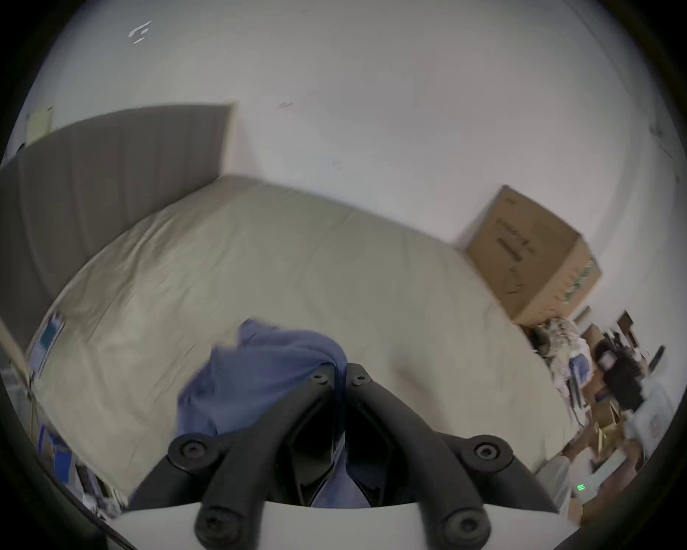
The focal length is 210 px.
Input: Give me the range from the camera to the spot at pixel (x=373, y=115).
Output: It's about 75.6 centimeters away.
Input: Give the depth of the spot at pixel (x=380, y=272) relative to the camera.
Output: About 61.8 centimeters from the camera.
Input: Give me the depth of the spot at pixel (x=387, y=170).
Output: Around 92.1 centimeters.
